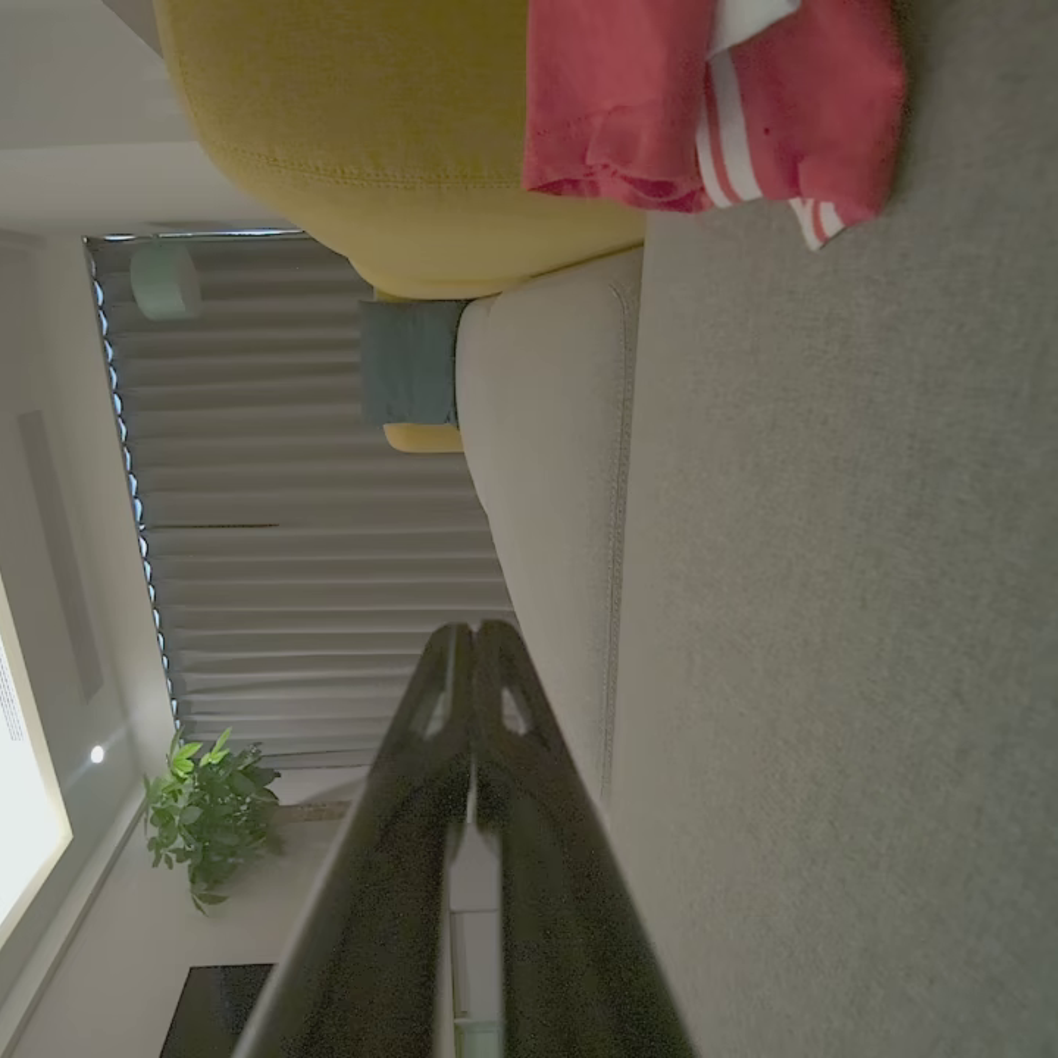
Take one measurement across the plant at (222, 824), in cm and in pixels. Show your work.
True size ≈ 62.2 cm
Opposite edges: (168, 765), (254, 859)
Size in pixels = sqrt((254 - 168)^2 + (859 - 765)^2) = 127 px
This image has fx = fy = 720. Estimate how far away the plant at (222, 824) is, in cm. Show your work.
Distance from the camera = focal length * true size / size in pixels = 720 * 62.2 / 127 = 352.6 cm
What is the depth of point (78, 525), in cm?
365.6
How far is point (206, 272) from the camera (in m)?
3.476
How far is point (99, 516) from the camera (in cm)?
368.8
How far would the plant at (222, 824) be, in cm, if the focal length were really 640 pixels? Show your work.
Distance from the camera = focal length * true size / size in pixels = 640 * 62.2 / 127 = 313.4 cm
